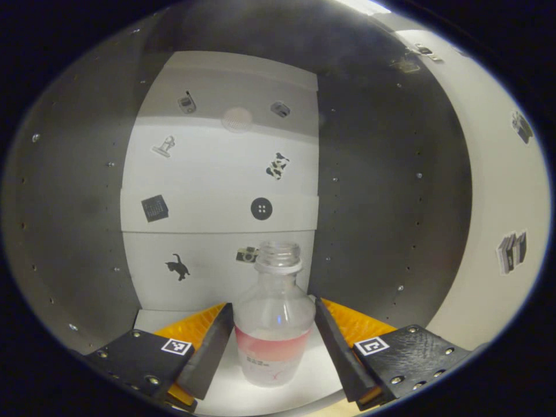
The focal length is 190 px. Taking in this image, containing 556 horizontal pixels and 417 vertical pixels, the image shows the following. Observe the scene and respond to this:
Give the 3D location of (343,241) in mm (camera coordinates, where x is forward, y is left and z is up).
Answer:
(316, -120, -68)

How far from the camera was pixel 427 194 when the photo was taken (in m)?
0.175

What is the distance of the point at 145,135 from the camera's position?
0.233m

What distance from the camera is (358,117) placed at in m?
0.272

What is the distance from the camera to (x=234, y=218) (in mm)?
314

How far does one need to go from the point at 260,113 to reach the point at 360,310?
459mm

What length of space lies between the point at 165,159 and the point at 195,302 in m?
0.300

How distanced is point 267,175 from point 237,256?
178 mm

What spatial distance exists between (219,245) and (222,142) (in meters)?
0.205

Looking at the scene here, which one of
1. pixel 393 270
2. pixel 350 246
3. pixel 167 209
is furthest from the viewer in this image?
pixel 350 246

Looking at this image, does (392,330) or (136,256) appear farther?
(136,256)

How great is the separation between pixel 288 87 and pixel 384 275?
18.47 inches

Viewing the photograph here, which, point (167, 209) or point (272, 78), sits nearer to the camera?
point (167, 209)

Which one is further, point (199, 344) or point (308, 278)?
point (308, 278)

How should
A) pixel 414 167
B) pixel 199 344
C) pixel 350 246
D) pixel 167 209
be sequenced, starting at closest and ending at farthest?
pixel 199 344 < pixel 414 167 < pixel 167 209 < pixel 350 246

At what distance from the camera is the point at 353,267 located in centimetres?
28.8

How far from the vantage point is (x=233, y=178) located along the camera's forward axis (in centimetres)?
31.0

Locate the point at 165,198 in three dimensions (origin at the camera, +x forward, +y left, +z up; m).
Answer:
(0.261, 0.182, 0.018)

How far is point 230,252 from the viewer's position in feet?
1.029

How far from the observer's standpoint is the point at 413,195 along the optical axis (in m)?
0.194

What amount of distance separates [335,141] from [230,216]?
260 mm

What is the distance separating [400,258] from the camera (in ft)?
0.678

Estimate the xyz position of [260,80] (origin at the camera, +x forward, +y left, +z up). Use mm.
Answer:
(316, 37, 324)
